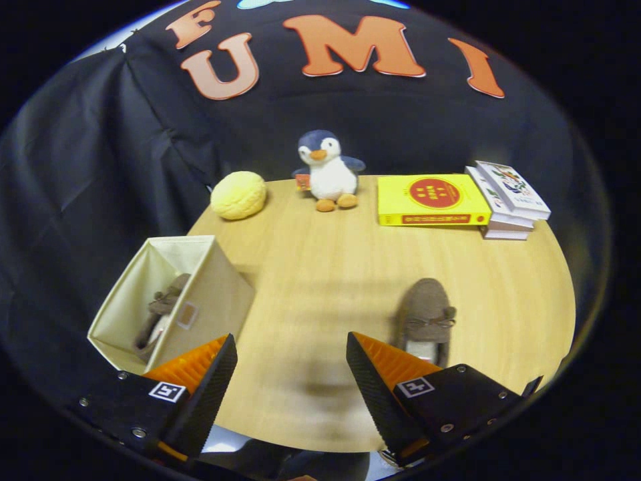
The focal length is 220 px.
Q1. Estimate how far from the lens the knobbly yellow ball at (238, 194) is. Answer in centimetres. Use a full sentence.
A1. The knobbly yellow ball at (238, 194) appears at a camera distance of 52.6 centimetres.

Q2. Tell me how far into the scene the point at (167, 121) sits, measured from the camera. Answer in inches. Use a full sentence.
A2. The camera sees the point at (167, 121) at a depth of 25.3 inches.

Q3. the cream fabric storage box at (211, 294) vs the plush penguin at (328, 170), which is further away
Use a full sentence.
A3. Of the cream fabric storage box at (211, 294) and the plush penguin at (328, 170), the more distant from the viewpoint is the plush penguin.

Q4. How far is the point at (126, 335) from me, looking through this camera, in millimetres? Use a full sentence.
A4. The distance from the camera to the point at (126, 335) is 258 millimetres.

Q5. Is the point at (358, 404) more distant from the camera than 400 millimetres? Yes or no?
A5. no

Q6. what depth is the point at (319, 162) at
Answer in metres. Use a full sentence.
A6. The distance between the lens and the point at (319, 162) is 0.485 metres.

